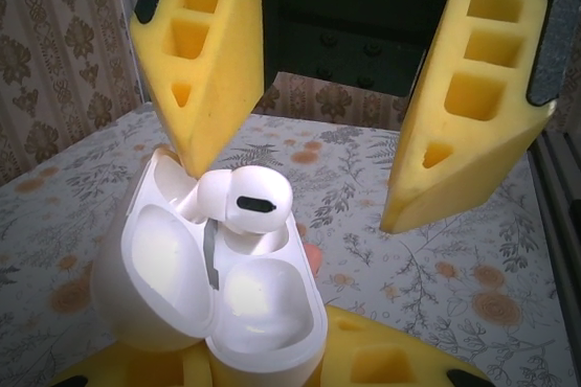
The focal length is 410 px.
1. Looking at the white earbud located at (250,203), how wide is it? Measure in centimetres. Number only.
1.5
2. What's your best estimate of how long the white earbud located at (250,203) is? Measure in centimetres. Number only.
2.1
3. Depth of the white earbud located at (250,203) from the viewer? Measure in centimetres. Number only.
8.8
